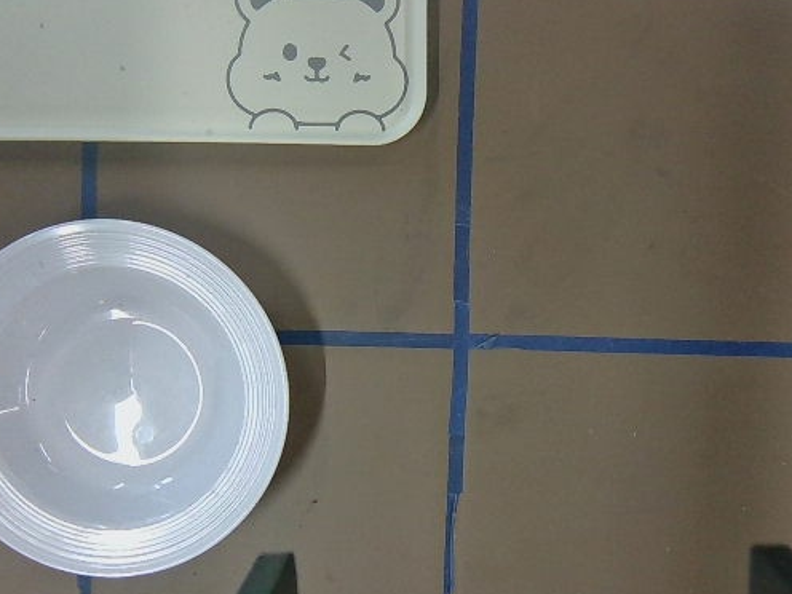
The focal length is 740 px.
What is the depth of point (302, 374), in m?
0.492
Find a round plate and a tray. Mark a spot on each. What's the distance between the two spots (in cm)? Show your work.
Round plate: at (117, 393), depth ≈ 48.3 cm
Tray: at (109, 43), depth ≈ 47.3 cm
Offset in the image plane ≈ 22.6 cm
Depth offset = 48.3 - 47.3 = 1.0 cm
Total distance = sqrt(offset in the image plane^2 + depth offset^2) = sqrt(22.6^2 + 1.0^2) = 22.6 cm
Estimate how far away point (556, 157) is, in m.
0.487
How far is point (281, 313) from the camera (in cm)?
48.9
